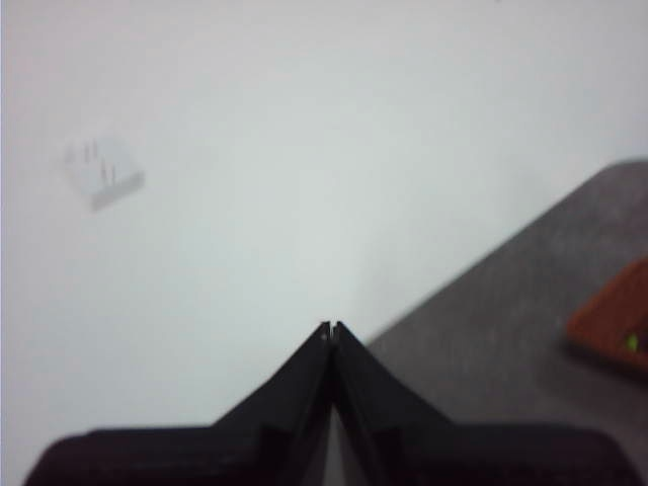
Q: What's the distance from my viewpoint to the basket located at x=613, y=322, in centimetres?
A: ~60.5 centimetres
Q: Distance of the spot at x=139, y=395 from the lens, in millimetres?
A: ~732 millimetres
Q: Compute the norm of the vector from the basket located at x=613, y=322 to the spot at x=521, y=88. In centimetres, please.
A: ~57.2 centimetres
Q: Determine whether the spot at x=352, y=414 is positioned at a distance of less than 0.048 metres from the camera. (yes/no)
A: no
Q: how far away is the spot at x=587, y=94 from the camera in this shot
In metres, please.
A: ~1.050 metres
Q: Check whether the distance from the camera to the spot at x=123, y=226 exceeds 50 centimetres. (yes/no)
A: yes
